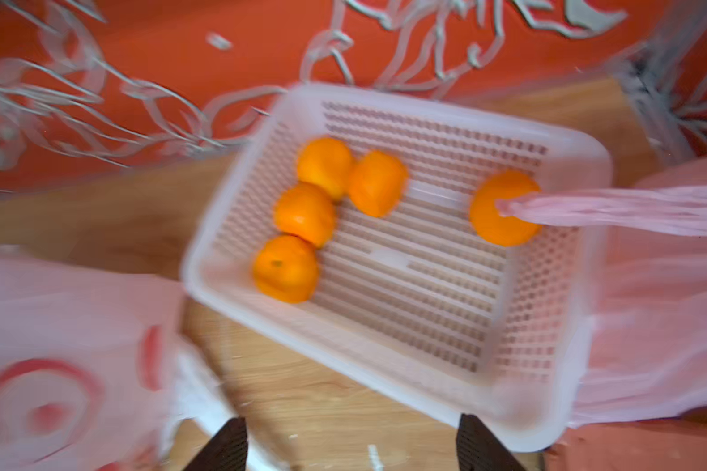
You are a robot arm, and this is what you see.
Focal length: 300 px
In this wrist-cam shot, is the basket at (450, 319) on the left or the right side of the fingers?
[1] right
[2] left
1

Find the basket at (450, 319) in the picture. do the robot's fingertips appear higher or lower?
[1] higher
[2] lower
2

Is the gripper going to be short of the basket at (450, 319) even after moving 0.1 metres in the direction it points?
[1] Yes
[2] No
1

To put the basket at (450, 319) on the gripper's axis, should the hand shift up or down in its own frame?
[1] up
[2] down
2

